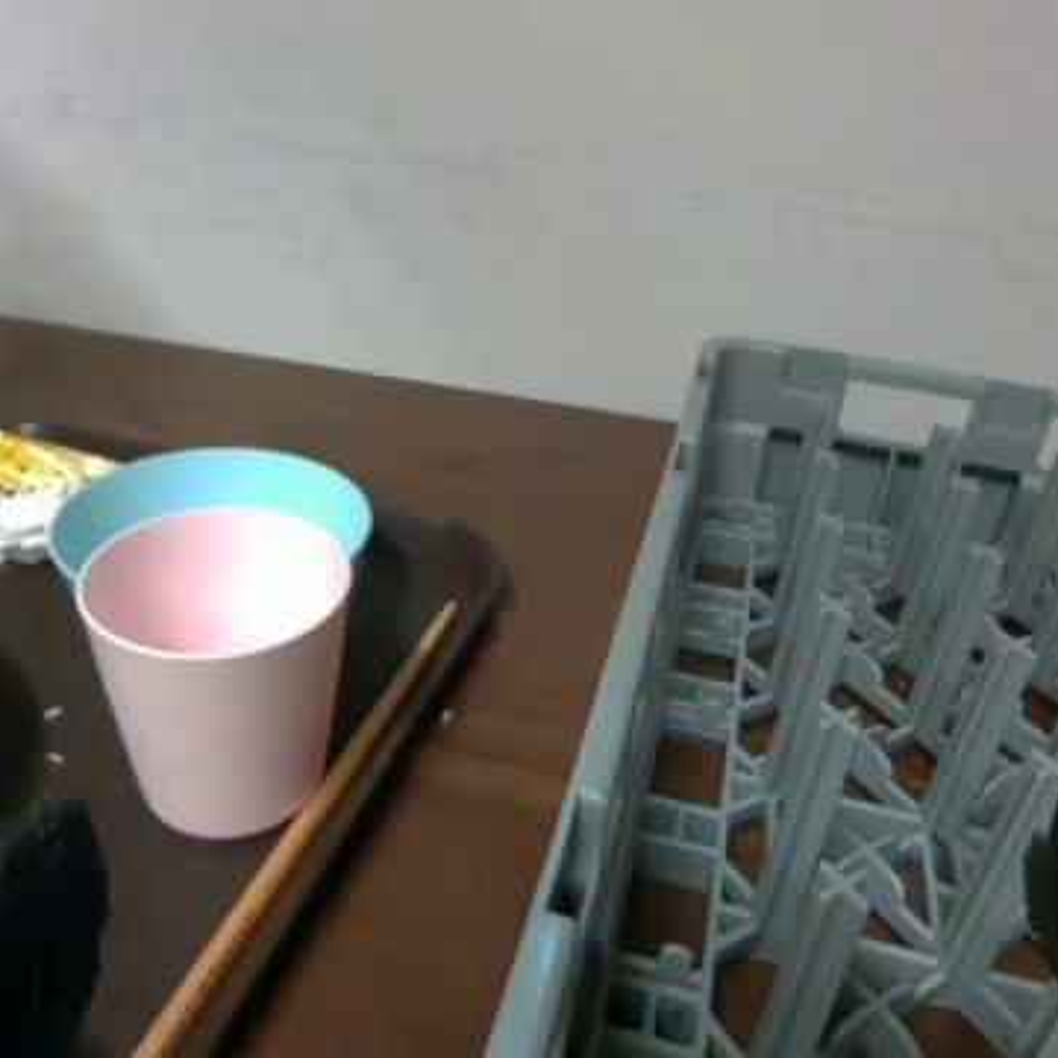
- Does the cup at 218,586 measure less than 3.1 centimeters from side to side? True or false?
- false
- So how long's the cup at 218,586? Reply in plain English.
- Around 9.9 centimeters, longest side.
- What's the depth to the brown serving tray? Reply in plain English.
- Looks like 36.3 centimeters.
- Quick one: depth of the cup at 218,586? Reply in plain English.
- Around 30.4 centimeters.
